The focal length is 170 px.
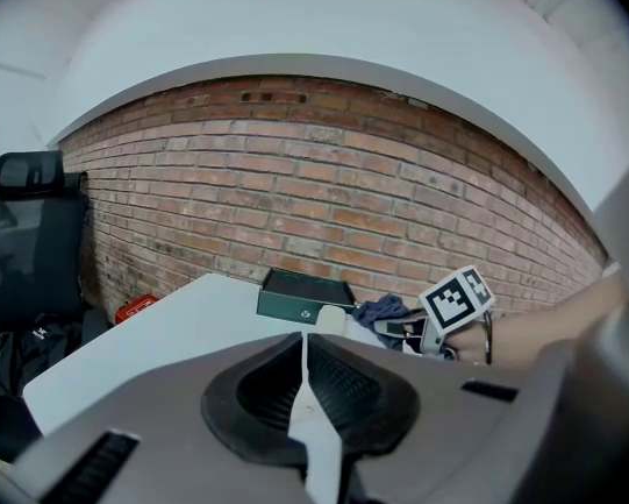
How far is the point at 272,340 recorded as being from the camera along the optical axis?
0.095 m

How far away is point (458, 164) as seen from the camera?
0.458 meters

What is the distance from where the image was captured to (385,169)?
19.00 inches

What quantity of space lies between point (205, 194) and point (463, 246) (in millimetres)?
918

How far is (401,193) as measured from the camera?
49.6cm

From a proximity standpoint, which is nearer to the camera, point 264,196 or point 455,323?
point 455,323

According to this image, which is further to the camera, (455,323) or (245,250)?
(245,250)

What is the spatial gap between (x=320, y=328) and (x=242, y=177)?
49.7 cm

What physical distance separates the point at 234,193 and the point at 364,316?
52.0cm

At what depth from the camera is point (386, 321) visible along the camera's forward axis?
292 millimetres

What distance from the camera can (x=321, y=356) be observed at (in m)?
0.090

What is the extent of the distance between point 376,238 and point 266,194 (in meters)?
0.366

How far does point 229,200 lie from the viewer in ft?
1.740

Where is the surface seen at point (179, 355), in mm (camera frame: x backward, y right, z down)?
(-241, -240, 190)

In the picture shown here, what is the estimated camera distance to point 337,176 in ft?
1.630

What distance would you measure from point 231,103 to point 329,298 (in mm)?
712

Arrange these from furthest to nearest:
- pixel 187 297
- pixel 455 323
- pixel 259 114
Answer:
pixel 259 114 → pixel 187 297 → pixel 455 323

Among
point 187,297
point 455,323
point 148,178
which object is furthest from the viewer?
point 148,178

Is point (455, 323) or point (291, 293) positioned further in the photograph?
point (291, 293)

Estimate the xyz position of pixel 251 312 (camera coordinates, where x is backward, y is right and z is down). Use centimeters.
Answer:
(-43.1, -16.3, 16.0)

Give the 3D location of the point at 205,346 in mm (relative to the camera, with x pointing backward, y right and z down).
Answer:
(-284, -210, 186)

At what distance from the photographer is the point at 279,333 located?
38.0 cm

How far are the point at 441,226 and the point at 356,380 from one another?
23.97 inches
